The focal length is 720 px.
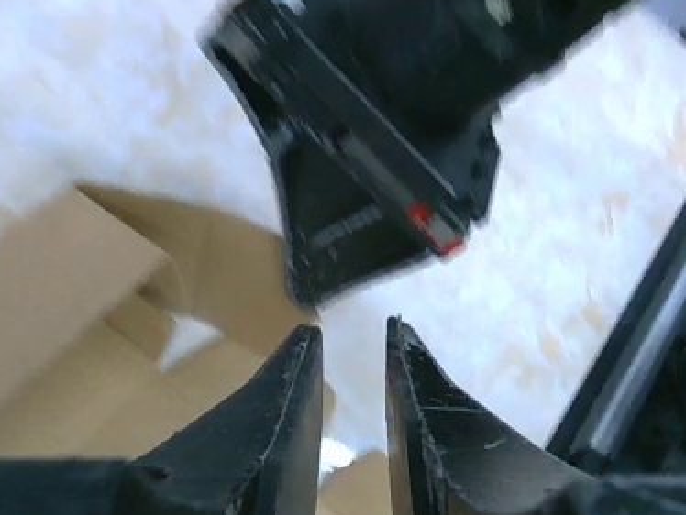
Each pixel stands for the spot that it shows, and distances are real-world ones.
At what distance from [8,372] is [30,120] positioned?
185 millimetres

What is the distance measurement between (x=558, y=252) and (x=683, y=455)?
0.423 feet

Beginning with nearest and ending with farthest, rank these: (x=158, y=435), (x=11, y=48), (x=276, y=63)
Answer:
(x=276, y=63)
(x=158, y=435)
(x=11, y=48)

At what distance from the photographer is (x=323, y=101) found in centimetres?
20.1

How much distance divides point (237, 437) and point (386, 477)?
267 millimetres

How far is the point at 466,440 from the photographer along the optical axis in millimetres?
86

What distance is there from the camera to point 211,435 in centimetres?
8.8

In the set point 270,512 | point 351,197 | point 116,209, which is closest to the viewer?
point 270,512

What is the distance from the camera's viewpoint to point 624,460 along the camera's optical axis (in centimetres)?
37.5

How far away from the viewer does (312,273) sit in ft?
0.906

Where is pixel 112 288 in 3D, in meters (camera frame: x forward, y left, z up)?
(0.244, 0.078, -0.011)

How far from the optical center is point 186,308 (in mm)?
337

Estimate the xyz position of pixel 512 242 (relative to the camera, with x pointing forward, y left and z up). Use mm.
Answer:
(417, -99, 9)

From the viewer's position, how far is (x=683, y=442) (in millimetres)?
380

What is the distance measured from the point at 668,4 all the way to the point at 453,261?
35.4 cm

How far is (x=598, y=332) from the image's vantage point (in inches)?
16.14

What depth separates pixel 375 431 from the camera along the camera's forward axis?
35.3cm

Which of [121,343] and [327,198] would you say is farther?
[121,343]

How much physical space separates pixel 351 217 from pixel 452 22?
83 millimetres

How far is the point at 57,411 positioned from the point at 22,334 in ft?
0.317

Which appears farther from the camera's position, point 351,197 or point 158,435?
point 158,435

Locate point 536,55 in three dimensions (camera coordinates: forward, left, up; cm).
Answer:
(19.1, -5.2, 5.4)
